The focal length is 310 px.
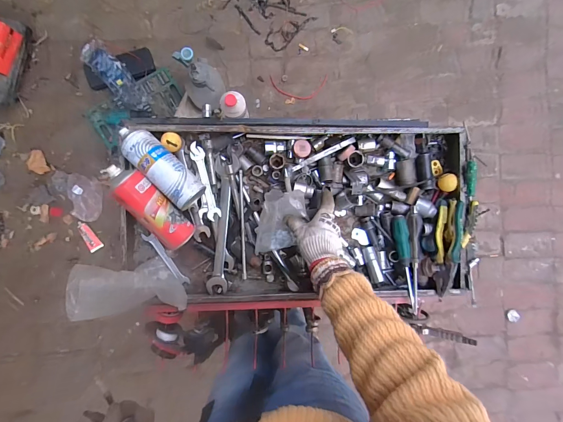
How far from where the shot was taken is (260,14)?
1.265m

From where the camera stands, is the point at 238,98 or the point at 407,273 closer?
the point at 407,273

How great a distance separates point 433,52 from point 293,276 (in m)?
1.179

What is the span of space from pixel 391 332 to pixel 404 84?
3.898 feet

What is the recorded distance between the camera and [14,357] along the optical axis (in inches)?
48.90

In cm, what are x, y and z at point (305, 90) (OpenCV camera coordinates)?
(10.1, -51.1, 129.2)

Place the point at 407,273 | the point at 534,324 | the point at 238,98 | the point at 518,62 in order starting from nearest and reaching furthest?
the point at 407,273 → the point at 238,98 → the point at 518,62 → the point at 534,324

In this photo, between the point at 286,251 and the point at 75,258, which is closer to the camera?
the point at 286,251

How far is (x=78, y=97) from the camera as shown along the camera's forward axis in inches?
50.80

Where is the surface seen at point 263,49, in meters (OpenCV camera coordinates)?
(-0.076, -0.674, 1.279)

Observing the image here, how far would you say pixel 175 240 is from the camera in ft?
1.937

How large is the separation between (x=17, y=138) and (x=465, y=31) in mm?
1903

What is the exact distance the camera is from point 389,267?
2.174 ft

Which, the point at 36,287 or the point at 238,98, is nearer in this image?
the point at 238,98

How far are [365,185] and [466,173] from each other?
0.193m

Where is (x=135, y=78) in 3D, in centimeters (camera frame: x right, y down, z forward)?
(-58.9, -53.5, 123.7)

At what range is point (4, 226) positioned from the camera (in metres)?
1.277

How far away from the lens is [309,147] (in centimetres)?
63.4

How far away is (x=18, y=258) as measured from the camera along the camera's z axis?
128.2 centimetres

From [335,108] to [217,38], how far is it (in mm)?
566

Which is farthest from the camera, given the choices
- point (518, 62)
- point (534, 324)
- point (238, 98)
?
point (534, 324)

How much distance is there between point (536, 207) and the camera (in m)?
1.273

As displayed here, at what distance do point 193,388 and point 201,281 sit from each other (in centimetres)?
81.0
